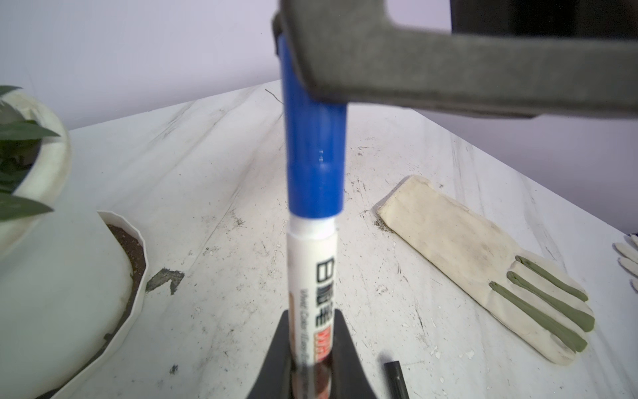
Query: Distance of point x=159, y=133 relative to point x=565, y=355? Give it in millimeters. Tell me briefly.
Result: 555 mm or so.
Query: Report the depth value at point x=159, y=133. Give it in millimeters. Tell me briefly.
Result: I'd say 339 mm.
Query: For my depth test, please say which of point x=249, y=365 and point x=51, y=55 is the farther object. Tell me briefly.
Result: Point x=51, y=55 is the farther one.
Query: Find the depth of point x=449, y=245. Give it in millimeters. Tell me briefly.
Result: Maybe 294 mm.
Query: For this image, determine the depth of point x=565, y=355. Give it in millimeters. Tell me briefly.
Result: About 228 mm.
